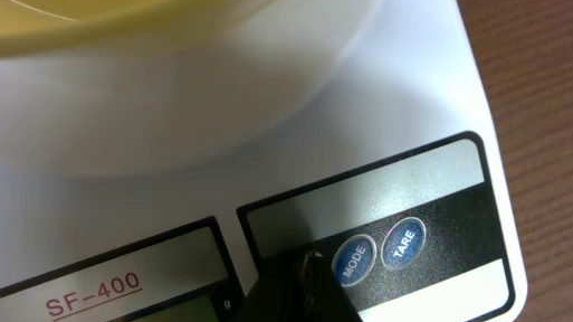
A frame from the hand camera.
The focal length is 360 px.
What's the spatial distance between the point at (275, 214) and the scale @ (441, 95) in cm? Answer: Somewhere around 5.3 cm.
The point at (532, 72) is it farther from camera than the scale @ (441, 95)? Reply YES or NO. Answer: YES
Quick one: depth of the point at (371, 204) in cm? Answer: 9.5 cm, roughly.
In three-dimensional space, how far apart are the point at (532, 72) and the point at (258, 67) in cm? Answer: That's roughly 9.5 cm.
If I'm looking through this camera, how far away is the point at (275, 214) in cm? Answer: Depth: 9.3 cm.
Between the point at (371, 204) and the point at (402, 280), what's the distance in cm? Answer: 2.4 cm
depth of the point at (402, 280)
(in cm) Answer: Somewhere near 9.9 cm.
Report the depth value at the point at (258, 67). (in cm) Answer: 9.0 cm, roughly.
